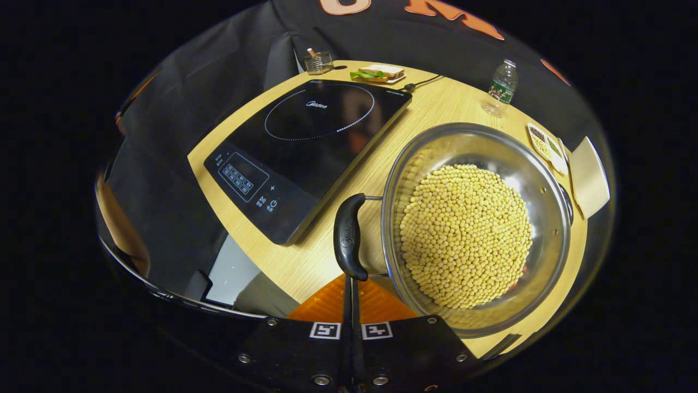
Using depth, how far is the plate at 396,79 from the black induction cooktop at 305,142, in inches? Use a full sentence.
The black induction cooktop at 305,142 lies at a distance from the plate at 396,79 of about 15.5 inches.
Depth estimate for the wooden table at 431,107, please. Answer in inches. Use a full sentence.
The camera depth at the wooden table at 431,107 is 12.3 inches.
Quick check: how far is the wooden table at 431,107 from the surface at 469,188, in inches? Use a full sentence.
The real-world distance between the wooden table at 431,107 and the surface at 469,188 is approximately 9.9 inches.
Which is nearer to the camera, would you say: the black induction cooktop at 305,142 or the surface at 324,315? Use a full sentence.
Between the black induction cooktop at 305,142 and the surface at 324,315, the one closer to the camera is the surface at 324,315.
